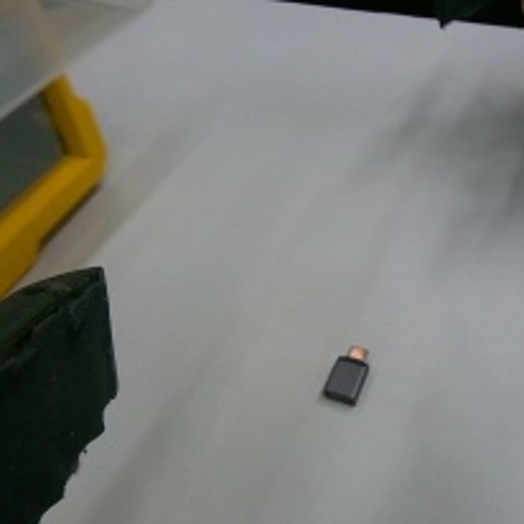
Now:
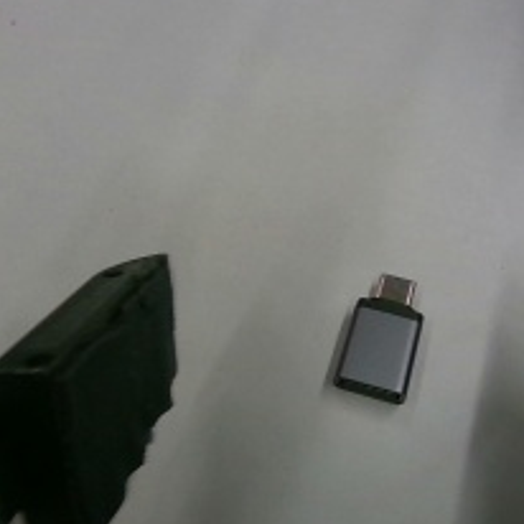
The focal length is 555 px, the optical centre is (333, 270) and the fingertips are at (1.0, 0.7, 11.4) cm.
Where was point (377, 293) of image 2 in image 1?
[349, 354]
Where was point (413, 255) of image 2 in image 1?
[369, 338]
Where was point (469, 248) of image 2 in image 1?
[400, 335]
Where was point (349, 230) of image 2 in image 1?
[338, 325]
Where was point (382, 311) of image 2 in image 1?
[349, 362]
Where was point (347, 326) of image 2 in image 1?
[332, 369]
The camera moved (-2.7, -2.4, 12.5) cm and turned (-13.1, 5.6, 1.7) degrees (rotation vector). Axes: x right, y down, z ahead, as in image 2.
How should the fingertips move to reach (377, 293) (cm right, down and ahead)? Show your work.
Same point in image 1: (349, 354)
Lens distortion: small
With the camera's turn undone = (349, 354) rotated by (13.1, -5.6, -1.7) degrees = (295, 227)
Disparity in x = 295 - 377 = -82 px
Pixels from centre = 295 - 333 = -38 px
Depth = (focal length * move right - pixels from centre * move ahead) / disparity = (555 * (-2.7) - (-38) * 12.5) / (-82) = (-1498.5 - (-475)) / (-82) = -1023.5 / (-82) = 12.5 cm
Right of the camera = (x - centre x) * depth / focal length = (377 - 333) * 12.5 / 555 = 1.0 cm
Down from the camera = (y - centre y) * depth / focal length = (293 - 270) * 12.5 / 555 = 0.5 cm
From the fingertips = (right, down, depth) - fingertips = (1.0, 0.5, 12.5) - (1.0, 0.7, 11.4) = (0.0, -0.2, 1.1) cm
Is that point where the fingertips would close? maybe
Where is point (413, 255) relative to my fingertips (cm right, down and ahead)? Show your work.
Same point in image 1: (369, 338)
Lens distortion: small
With the camera's turn undone = (369, 338) rotated by (13.1, -5.6, -1.7) degrees = (315, 210)
Disparity in x = 315 - 413 = -98 px
Pixels from centre = 315 - 333 = -18 px
Depth = (focal length * move right - pixels from centre * move ahead) / disparity = (555 * (-2.7) - (-18) * 12.5) / (-98) = (-1498.5 - (-225)) / (-98) = -1273.5 / (-98) = 13.0 cm
Right of the camera = (x - centre x) * depth / focal length = (413 - 333) * 13.0 / 555 = 1.9 cm
Down from the camera = (y - centre y) * depth / focal length = (255 - 270) * 13.0 / 555 = -0.4 cm
From the fingertips = (right, down, depth) - fingertips = (1.9, -0.4, 13.0) - (1.0, 0.7, 11.4) = (0.9, -1.1, 1.6) cm
Is that point where the fingertips would close? no
